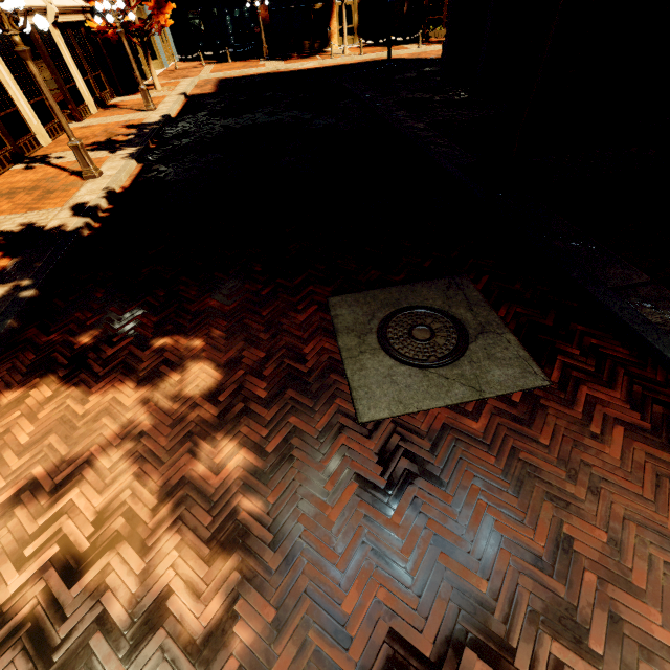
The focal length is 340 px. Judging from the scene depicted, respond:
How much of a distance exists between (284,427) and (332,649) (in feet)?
5.58

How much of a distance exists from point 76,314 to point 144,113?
1383 centimetres

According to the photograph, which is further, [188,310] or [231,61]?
[231,61]

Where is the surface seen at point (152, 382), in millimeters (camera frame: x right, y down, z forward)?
(-2137, 557, 3918)

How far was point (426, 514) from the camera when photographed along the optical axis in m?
2.71

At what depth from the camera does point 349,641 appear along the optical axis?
222cm

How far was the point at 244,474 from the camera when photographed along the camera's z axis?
3059mm

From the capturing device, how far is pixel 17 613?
2.46m

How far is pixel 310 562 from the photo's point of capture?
254cm

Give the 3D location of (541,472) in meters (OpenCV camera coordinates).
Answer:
(1.77, 1.18, 2.87)

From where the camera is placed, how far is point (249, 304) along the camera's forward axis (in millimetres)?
4809

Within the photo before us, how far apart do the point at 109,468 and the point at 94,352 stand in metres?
1.84

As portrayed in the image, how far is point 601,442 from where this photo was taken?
3.01 metres

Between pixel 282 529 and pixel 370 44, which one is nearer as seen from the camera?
pixel 282 529

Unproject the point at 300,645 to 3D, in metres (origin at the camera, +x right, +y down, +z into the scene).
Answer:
(-0.23, 2.06, 2.22)

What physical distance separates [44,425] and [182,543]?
2228 millimetres

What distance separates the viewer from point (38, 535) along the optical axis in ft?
9.29

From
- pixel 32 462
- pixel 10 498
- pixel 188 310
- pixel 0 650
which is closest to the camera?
pixel 0 650

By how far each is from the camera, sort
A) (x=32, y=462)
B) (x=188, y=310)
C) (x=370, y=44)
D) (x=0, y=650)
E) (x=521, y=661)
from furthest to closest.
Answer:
1. (x=370, y=44)
2. (x=188, y=310)
3. (x=32, y=462)
4. (x=0, y=650)
5. (x=521, y=661)

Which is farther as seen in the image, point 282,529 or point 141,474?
point 141,474

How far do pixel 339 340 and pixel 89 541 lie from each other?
9.80ft

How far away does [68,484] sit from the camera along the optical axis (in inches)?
123

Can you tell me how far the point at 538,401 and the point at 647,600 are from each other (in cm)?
157
